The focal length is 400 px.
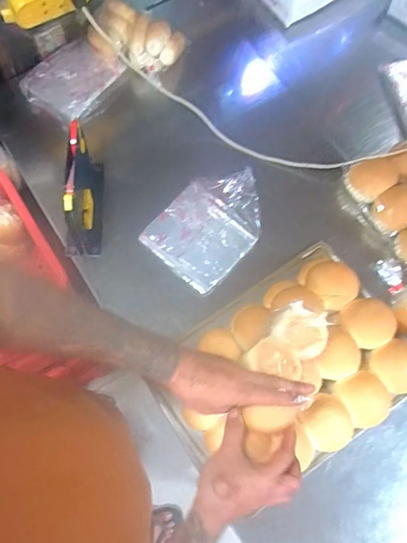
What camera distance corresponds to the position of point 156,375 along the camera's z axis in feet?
1.471

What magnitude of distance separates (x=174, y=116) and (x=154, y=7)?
0.235 m

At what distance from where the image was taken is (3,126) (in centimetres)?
91.2

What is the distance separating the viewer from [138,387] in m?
1.346

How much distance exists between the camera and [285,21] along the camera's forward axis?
1.068 m

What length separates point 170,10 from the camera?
114.4 cm

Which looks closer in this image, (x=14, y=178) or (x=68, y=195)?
(x=68, y=195)

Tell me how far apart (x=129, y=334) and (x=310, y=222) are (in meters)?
0.567

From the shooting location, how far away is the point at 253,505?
43.8 cm

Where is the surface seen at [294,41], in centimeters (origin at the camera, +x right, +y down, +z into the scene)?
(19.9, -52.2, 111.4)

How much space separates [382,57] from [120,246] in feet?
2.448

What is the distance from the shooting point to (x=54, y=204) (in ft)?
3.186

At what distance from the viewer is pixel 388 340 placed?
0.705 meters

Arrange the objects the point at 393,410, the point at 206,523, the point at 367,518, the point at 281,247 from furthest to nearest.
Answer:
the point at 281,247, the point at 393,410, the point at 367,518, the point at 206,523

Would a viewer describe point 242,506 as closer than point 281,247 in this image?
Yes

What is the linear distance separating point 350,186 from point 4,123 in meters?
0.748

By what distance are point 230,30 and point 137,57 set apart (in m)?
0.365

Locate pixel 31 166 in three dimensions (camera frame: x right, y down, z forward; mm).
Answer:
(-405, -231, 941)

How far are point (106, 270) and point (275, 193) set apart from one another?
40.2 cm

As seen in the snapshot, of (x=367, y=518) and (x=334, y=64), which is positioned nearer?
(x=367, y=518)

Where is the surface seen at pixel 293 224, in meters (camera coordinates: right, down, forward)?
(0.180, -0.083, 0.904)

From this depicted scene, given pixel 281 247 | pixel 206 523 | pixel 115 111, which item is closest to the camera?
pixel 206 523

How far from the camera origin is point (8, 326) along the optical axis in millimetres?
369
